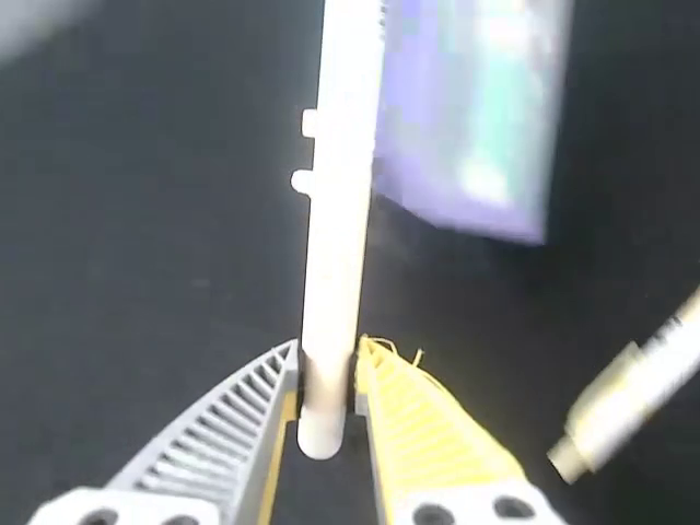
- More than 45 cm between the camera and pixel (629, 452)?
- Nope
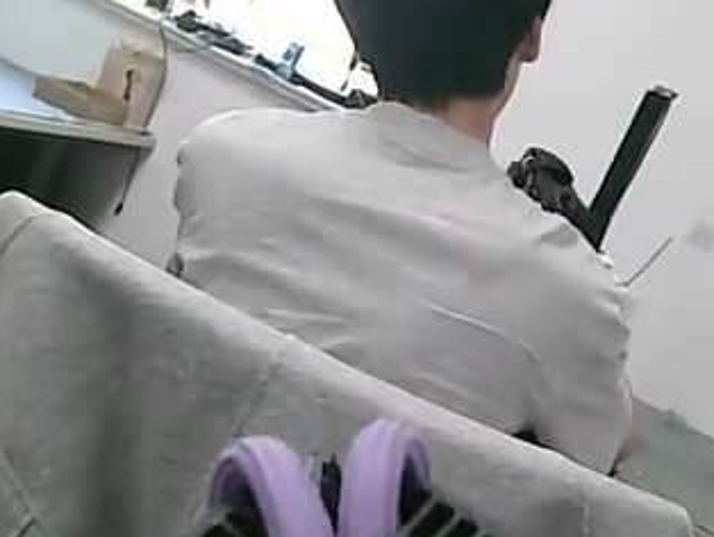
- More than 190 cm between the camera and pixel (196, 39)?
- Yep
